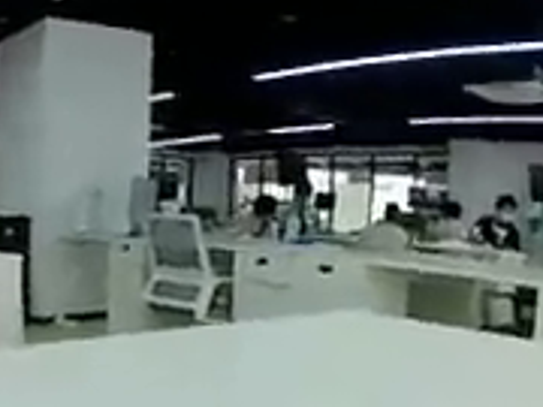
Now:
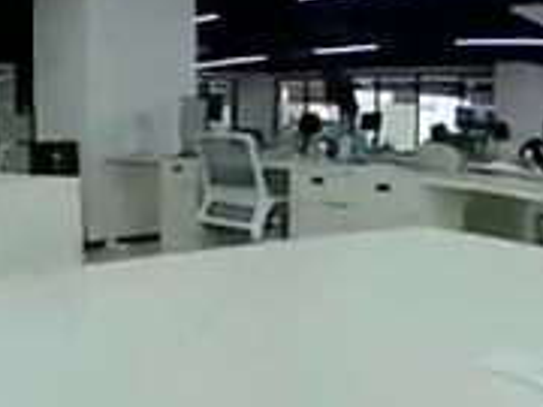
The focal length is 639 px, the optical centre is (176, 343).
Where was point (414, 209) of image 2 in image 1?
[357, 289]
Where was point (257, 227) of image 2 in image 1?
[202, 307]
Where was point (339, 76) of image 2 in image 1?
[293, 156]
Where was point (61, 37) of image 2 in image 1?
[19, 112]
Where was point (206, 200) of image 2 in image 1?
[152, 279]
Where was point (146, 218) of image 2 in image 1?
[94, 296]
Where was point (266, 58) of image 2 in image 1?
[222, 138]
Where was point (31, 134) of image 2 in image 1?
out of view
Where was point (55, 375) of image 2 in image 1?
out of view
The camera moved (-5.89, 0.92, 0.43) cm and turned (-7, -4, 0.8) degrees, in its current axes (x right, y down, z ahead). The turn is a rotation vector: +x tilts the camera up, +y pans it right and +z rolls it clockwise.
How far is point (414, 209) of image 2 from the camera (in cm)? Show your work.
Same point in image 1: (357, 289)
Lens distortion: too large to triangulate
Depth: about 247.9 cm
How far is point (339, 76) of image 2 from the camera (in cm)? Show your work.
Same point in image 1: (293, 156)
Lens distortion: too large to triangulate
Depth: about 503.2 cm
